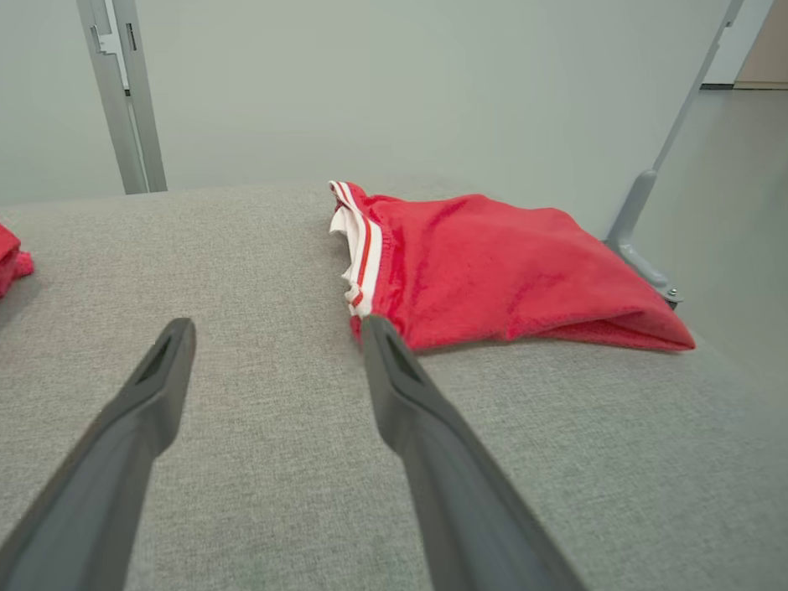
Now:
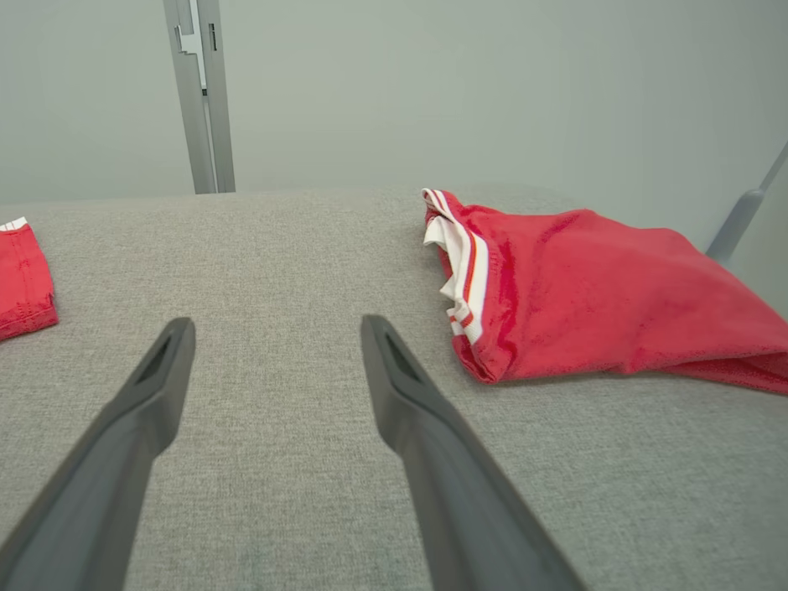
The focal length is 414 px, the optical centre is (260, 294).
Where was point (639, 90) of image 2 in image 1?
[538, 83]
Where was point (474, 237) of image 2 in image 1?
[369, 224]
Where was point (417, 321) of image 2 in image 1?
[323, 306]
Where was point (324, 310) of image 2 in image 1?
[235, 301]
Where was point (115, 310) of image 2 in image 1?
[24, 315]
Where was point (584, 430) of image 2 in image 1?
[467, 393]
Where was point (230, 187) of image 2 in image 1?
[162, 187]
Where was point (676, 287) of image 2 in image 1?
[549, 260]
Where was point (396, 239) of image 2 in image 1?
[309, 230]
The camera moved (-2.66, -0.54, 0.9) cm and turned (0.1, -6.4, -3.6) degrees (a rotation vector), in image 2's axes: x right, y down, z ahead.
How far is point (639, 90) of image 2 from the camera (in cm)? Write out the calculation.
Match in image 1: (538, 83)
Lens distortion: too large to triangulate
Depth ≈ 62.5 cm
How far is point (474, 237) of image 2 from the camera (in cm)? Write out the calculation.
Match in image 1: (369, 224)
Lens distortion: small
With the camera's turn undone = (369, 224) rotated by (-0.1, 6.4, 3.6) degrees = (424, 231)
Parallax in x = 424 - 474 = -50 px
Pixels from centre = 424 - 260 = 164 px
Depth = (focal length * move right - pixels from centre * move ahead) / parallax = (414 * (-2.66) - 164 * 0.9) / (-50) = (-1101.24 - 147.6) / (-50) = -1248.84 / (-50) = 25.0 cm
